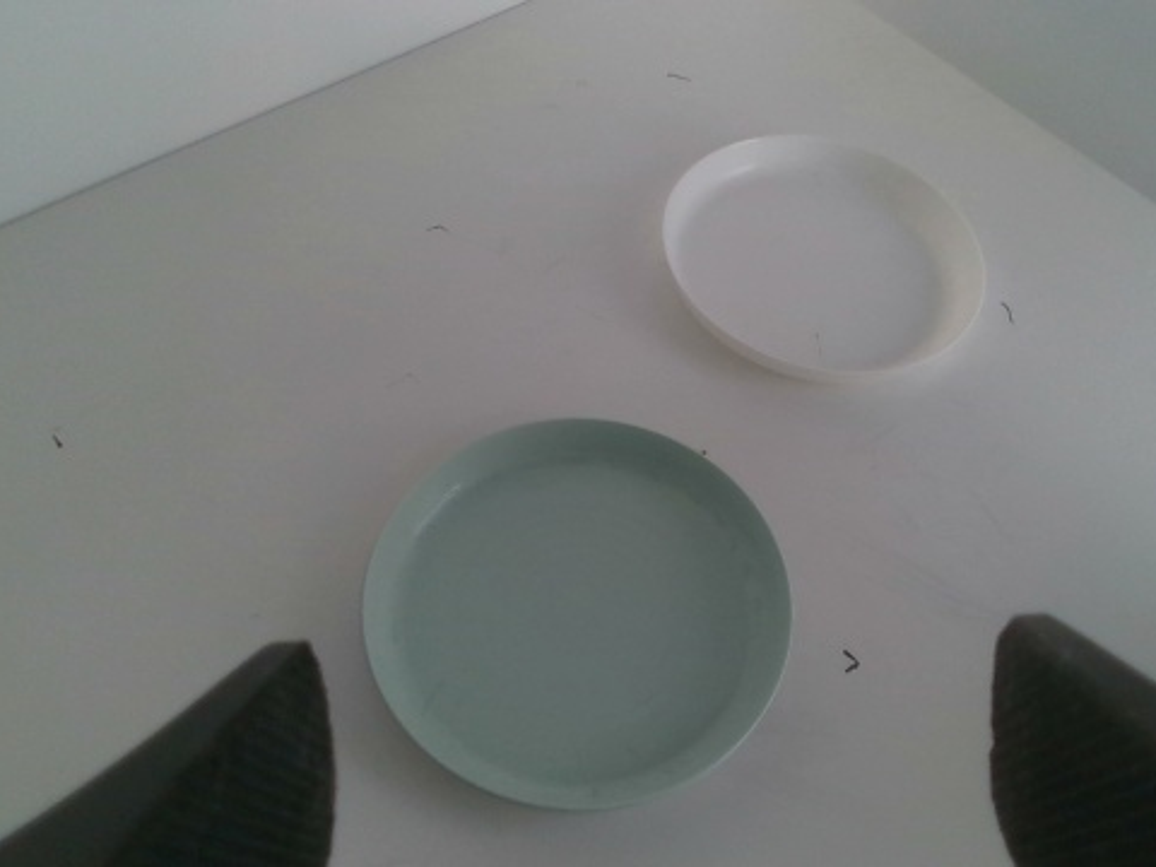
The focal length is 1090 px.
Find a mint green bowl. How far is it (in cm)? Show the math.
Pixel: (576, 581)
Edge pixels: (364, 614), (788, 614)
Span in pixels = 788 - 364 = 424 px
Actual span ≈ 19.4 cm
Depth = focal length × actual span / span in pixels = 1090 × 19.4 / 424 = 49.9 cm
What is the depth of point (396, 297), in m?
0.634
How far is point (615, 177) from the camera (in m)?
0.714
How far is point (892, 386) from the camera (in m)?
0.622
